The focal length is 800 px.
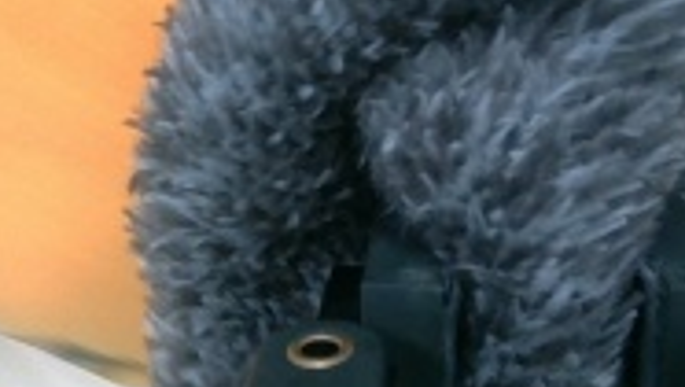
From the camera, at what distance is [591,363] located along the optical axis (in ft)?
0.25

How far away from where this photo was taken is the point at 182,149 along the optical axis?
0.277ft

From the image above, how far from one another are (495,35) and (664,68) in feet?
0.05

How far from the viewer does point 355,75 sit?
0.08 meters

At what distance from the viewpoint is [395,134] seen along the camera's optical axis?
0.08m

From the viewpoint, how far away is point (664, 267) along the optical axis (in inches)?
2.93

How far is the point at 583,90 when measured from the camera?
0.07 metres

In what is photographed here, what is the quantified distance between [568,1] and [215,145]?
0.123 feet

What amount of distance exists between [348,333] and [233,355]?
0.92 inches

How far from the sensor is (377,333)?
0.246 feet

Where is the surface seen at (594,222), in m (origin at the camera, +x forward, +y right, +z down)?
(0.072, 0.023, 0.003)

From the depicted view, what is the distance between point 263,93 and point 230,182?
0.035ft

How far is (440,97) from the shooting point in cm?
7.4

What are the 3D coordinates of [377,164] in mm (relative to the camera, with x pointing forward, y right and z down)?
(81, 4, -3)

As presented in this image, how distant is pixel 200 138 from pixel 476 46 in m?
0.03

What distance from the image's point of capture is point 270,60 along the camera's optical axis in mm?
77

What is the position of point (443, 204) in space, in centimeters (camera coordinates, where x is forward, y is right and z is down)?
(7.6, 1.0, 0.1)
